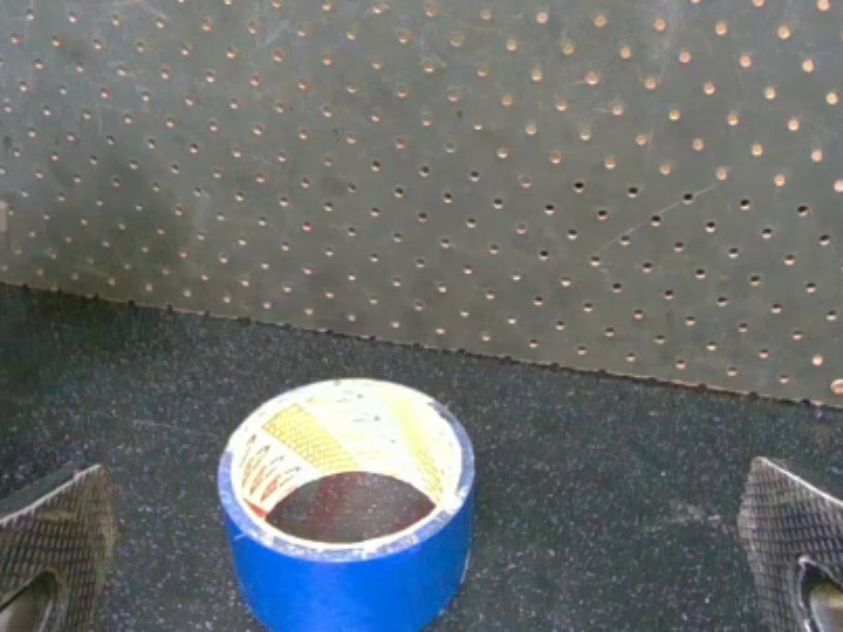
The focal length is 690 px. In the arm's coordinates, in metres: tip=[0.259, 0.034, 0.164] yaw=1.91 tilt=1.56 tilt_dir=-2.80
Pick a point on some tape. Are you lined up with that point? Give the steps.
Tape: at (351, 505)
Where the gripper would land if it went straight down: below the image
Gap right in the image ~ -0.031 m
Gap up in the image ~ 0.132 m
Image right, in the arm's axes = (cos(yaw), sin(yaw)) = (cos(1.91), sin(1.91)) = (-0.333, 0.943)
Image up, in the arm's axes = (-sin(yaw), cos(yaw)) = (-0.943, -0.333)
Move = gap right * image right + gap up * image up = -0.031 * (-0.333, 0.943) + 0.132 * (-0.943, -0.333) = (-0.114, -0.073) m
Goal = tip + move = (0.259, 0.034) + (-0.114, -0.073) = (0.145, -0.039) m
Length of the move = sqrt((-0.114)**2 + (-0.073)**2) = 0.135 m
Lined up (within 0.02 m)? 0.135 >= 0.02, so no
